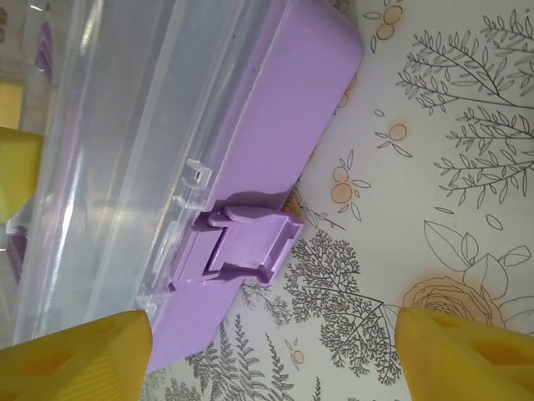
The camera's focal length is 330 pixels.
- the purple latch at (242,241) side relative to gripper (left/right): left
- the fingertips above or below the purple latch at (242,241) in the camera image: below
